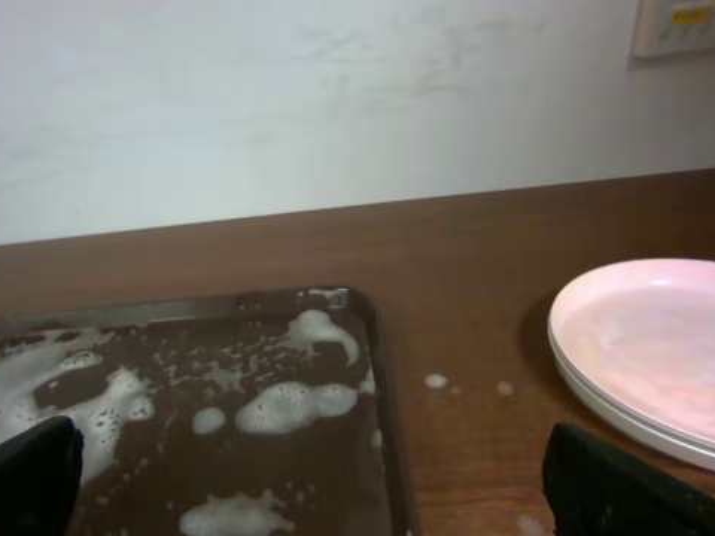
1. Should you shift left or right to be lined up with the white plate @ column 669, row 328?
Easy: right.
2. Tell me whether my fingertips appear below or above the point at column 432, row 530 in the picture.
In the picture, the fingertips are above the point at column 432, row 530.
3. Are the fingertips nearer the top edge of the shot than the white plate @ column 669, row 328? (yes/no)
No.
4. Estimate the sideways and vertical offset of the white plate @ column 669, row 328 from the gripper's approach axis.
It's 24.9 cm to the right and 10.6 cm down.
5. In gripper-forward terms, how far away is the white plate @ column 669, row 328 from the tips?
Looks like 21.5 cm.
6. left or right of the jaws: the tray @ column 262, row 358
Left for the tray @ column 262, row 358.
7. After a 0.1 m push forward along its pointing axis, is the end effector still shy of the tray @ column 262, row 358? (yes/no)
Yes.
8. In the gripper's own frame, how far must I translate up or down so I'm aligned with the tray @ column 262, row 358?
The up/down move of the end effector in its own frame that lines it up with the tray @ column 262, row 358 is 14.9 cm down.
